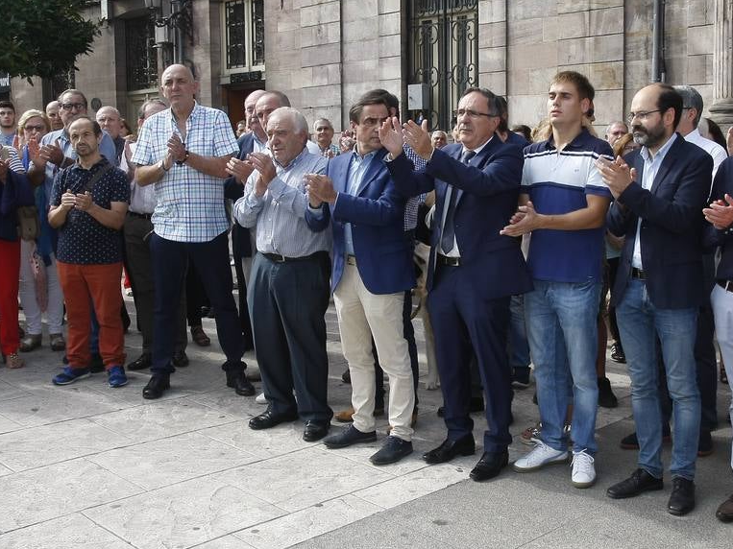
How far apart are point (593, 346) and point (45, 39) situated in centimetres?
1480

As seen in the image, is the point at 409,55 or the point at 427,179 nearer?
the point at 427,179

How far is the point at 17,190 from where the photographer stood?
295 inches

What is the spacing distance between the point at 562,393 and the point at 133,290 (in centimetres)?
397

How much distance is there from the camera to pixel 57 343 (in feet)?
26.8

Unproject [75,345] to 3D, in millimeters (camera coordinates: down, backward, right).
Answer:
(511, -7061, -2099)

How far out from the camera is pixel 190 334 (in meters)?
8.70

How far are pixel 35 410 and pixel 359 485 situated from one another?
8.66ft

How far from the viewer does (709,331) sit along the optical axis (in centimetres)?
513

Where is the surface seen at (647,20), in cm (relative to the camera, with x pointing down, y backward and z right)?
(-322, -1137, 356)

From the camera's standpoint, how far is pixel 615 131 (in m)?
6.63

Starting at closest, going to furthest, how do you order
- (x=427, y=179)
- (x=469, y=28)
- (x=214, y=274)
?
1. (x=427, y=179)
2. (x=214, y=274)
3. (x=469, y=28)

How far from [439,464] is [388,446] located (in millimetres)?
294

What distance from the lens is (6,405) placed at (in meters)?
6.45

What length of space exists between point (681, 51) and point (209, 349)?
691cm

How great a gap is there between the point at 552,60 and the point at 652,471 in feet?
29.6

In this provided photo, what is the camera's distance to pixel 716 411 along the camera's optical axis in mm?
5349

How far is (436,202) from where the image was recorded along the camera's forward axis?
4.98 metres

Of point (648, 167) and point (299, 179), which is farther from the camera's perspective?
point (299, 179)

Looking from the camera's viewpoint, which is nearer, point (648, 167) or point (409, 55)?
point (648, 167)

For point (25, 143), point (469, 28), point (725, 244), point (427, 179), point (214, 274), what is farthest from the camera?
point (469, 28)

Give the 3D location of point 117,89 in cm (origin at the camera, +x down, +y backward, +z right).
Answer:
(-410, -2119, -545)

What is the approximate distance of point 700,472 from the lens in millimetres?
4720
